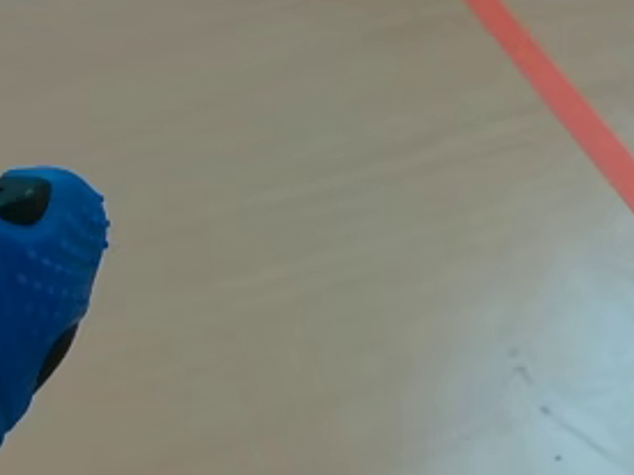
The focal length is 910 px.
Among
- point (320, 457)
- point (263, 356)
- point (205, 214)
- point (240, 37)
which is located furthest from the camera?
point (240, 37)

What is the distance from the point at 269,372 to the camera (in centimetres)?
39.4

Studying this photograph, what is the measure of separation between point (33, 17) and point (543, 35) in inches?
13.20

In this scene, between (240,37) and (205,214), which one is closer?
(205,214)

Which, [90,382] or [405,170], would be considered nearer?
[90,382]

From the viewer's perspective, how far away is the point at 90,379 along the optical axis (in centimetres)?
40.6

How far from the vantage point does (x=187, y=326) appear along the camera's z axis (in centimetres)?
41.7

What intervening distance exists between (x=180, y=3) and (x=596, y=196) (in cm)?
31.1

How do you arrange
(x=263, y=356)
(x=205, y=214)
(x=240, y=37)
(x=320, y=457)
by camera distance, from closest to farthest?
(x=320, y=457)
(x=263, y=356)
(x=205, y=214)
(x=240, y=37)

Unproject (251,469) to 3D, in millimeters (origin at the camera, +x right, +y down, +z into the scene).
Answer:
(-25, 91, 366)

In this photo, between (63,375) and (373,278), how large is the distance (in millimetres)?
143

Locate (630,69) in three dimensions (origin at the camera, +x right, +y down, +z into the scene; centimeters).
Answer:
(17.8, -9.5, 49.4)

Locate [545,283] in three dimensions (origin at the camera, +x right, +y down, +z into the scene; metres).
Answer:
(0.104, 0.021, 0.404)

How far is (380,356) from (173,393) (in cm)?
8.9

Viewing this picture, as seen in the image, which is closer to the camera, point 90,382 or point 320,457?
point 320,457

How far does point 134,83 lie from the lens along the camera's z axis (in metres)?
0.544

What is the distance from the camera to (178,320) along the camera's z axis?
421mm

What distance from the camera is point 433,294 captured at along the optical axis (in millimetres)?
410

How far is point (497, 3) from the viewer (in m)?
0.553

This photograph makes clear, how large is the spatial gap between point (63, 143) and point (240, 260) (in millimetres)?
144

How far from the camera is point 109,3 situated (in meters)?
0.608

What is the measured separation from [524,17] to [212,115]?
0.653ft

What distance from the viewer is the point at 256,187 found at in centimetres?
47.1
